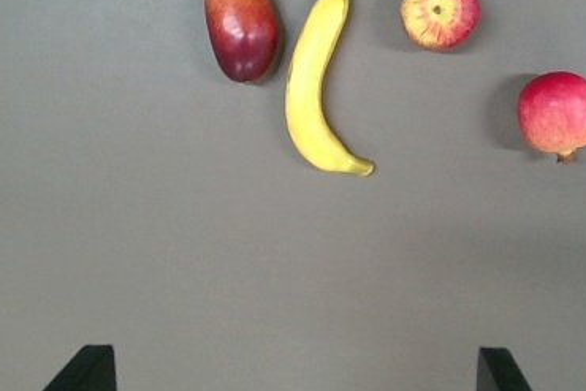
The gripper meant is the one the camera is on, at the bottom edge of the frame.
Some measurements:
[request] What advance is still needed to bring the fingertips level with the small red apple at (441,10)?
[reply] approx. 40.8 cm
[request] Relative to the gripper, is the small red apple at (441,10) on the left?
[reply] no
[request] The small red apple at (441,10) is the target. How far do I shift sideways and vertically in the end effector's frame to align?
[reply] right: 10.6 cm; up: 15.2 cm
